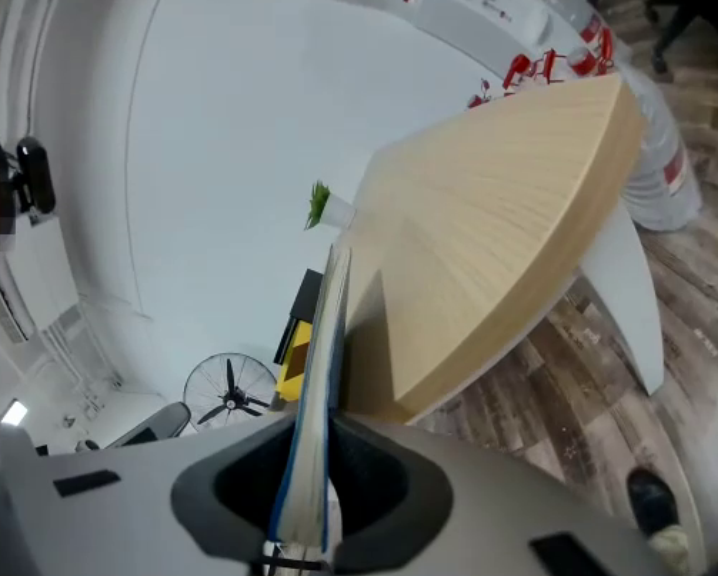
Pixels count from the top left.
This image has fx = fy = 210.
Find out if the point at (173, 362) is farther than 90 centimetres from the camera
Yes.
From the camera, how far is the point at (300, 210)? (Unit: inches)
38.9 inches.
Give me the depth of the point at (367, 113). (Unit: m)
0.786 metres.
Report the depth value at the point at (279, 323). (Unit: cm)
134.3 centimetres.
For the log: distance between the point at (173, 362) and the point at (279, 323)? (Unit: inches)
56.3 inches.
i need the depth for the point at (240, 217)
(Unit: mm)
982 millimetres.
